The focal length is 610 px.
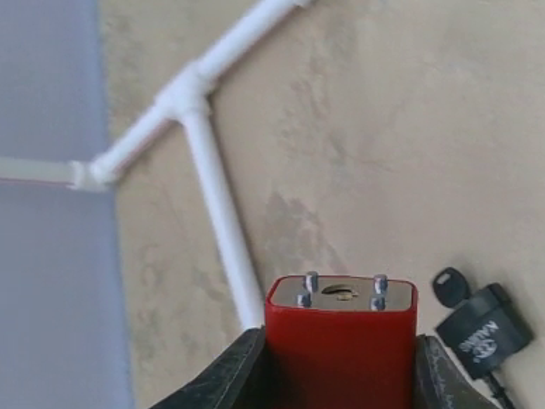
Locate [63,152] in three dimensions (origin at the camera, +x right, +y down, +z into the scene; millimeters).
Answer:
(-245, -60, 781)

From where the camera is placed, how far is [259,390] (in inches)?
4.61

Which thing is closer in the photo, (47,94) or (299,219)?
(299,219)

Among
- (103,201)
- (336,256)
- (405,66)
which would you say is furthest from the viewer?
(103,201)

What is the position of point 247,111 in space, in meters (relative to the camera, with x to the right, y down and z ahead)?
(-0.021, -0.090, 0.612)

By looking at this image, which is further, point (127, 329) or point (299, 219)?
point (127, 329)

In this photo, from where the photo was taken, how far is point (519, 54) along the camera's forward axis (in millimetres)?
414

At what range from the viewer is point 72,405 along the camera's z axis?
2.325ft

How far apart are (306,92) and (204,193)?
14.2 centimetres

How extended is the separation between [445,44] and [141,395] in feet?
1.691

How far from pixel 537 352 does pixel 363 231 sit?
0.571ft

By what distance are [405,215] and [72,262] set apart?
44.1 centimetres

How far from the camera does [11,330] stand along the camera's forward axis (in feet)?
2.251

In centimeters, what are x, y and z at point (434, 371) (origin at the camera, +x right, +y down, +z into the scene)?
(3.0, 3.1, 10.7)

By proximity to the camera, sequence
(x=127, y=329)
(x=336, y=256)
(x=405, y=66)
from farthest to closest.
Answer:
(x=127, y=329)
(x=336, y=256)
(x=405, y=66)

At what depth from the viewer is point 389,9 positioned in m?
0.498

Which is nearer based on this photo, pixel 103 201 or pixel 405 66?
pixel 405 66

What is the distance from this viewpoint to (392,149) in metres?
0.486

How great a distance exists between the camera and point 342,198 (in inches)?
20.49

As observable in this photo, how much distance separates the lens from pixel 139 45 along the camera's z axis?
75.4 cm

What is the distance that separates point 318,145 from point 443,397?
45.7 cm

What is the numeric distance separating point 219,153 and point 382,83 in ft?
0.674

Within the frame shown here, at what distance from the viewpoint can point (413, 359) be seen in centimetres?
12.3
